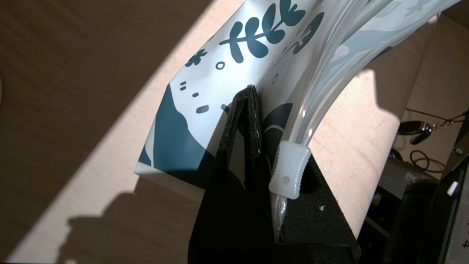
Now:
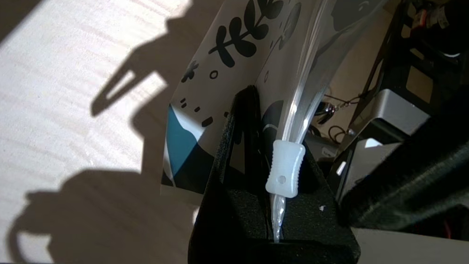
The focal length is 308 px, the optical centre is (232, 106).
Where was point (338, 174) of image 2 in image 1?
[449, 194]
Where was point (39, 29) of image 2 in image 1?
[199, 42]
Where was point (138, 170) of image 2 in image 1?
hidden
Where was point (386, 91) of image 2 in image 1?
out of view
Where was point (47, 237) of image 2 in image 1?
hidden
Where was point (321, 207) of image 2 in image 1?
on the gripper
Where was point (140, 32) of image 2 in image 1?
hidden
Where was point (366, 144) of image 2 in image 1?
out of view
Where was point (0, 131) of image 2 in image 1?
hidden
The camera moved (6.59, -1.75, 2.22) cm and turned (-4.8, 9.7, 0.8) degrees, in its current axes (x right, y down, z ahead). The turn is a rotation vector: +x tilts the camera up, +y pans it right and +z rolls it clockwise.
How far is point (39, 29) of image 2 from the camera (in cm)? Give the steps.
Same point in image 1: (199, 42)
Lens distortion: small
Corrected for the turn = (199, 42) rotated by (4.8, -9.7, -0.8) degrees = (142, 13)
Parallax in x = 142 - 39 = 103 px
Pixels from centre = 142 - 232 = -90 px
Depth = (focal length * move right - pixels from centre * move ahead) / parallax = (308 * 6.59 - (-90) * 2.22) / 103 = (2029.72 - (-199.8)) / 103 = 2229.52 / 103 = 21.6 cm
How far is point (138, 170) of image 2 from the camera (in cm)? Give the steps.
Same point in image 1: hidden, so can't triangulate
Estimated depth: about 21.6 cm
